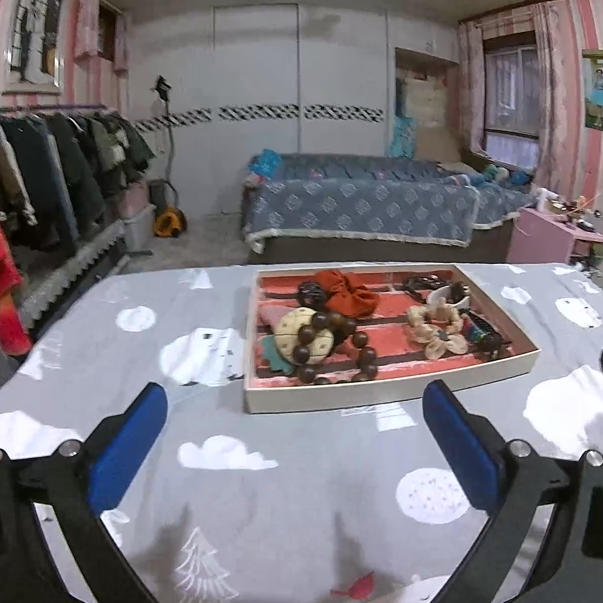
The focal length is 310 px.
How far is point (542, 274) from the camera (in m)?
0.50
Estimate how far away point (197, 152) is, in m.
3.15
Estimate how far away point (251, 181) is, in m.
2.43
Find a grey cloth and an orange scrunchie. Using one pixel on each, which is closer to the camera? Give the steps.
Grey cloth: pixel (296, 529), depth: about 17.6 cm
Orange scrunchie: pixel (349, 298), depth: about 39.4 cm
Comparison: 17.6 < 39.4
Answer: grey cloth
